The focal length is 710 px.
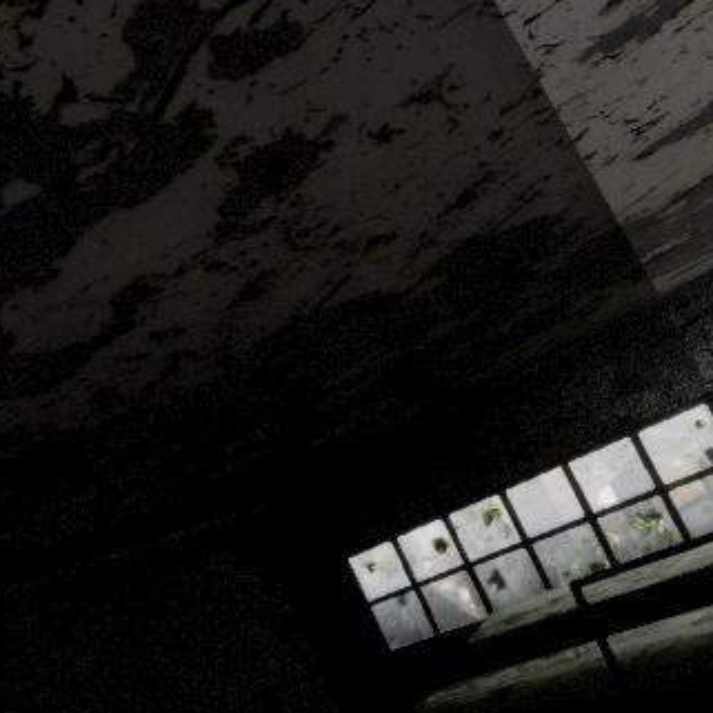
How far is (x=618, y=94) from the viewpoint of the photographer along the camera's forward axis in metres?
3.74

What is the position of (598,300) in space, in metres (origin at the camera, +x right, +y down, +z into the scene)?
(3.11, -0.64, 9.93)

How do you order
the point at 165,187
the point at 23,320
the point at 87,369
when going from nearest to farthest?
the point at 165,187 < the point at 23,320 < the point at 87,369

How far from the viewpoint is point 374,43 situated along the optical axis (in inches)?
94.0

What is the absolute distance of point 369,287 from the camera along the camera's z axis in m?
4.64

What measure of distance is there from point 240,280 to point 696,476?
11742mm

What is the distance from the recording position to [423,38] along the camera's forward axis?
2502 millimetres

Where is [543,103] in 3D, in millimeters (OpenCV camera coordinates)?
(780, -1056, 3404)

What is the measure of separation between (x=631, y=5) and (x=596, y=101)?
2.26ft

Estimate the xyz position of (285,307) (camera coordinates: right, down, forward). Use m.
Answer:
(-0.43, -0.26, 4.21)

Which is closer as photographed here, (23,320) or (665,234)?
(23,320)

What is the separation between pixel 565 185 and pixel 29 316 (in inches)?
127

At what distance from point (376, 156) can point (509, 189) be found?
138 centimetres

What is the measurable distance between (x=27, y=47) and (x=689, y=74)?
10.9ft

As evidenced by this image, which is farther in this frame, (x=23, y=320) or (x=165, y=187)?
(x=23, y=320)

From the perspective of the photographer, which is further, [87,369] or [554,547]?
[554,547]

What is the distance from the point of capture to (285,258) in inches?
140

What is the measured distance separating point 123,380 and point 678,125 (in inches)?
140

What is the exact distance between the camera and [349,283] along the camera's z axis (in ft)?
14.3

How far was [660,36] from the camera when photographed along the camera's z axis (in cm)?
338

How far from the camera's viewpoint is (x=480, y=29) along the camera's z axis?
2629 millimetres

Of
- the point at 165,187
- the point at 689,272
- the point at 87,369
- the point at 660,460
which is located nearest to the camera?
the point at 165,187

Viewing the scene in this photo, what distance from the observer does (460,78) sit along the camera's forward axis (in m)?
2.85
